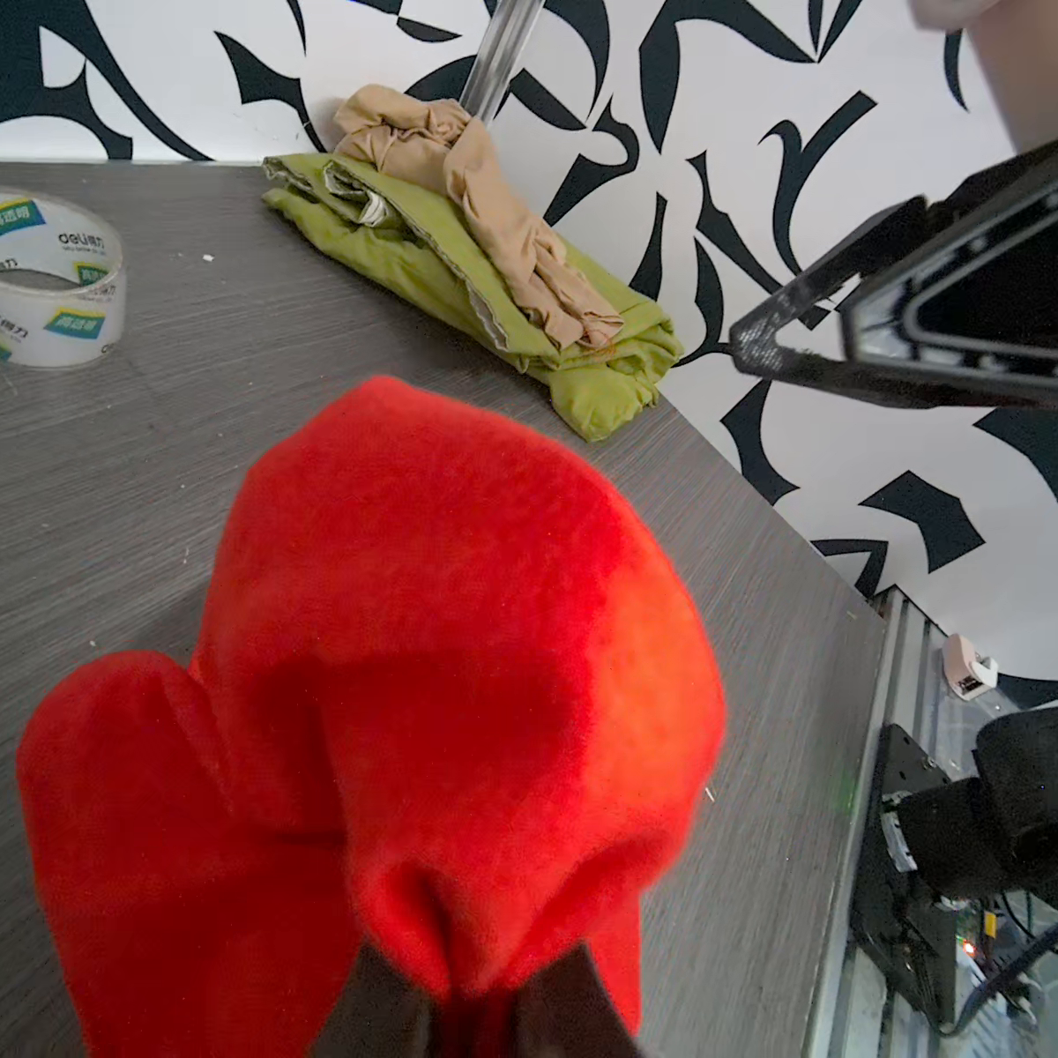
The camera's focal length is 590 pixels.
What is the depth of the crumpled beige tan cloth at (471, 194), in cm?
55.7
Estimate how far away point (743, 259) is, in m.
0.666
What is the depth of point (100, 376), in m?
0.352
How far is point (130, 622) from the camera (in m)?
0.281
